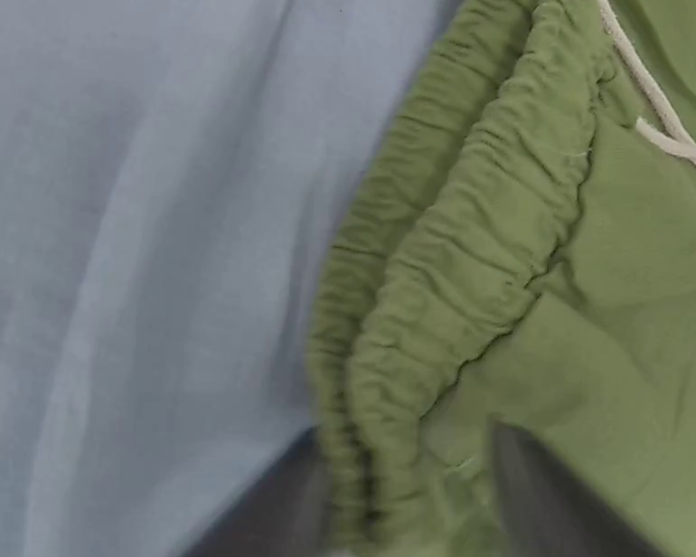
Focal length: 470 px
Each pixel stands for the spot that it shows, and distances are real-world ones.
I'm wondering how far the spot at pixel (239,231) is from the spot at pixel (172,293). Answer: 1.7 cm
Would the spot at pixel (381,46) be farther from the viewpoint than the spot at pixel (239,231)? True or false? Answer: true
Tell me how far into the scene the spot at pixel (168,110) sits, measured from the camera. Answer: 7.7 cm
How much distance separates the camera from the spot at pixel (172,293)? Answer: 7.9 cm
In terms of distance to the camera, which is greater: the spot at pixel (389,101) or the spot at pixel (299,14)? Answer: the spot at pixel (389,101)
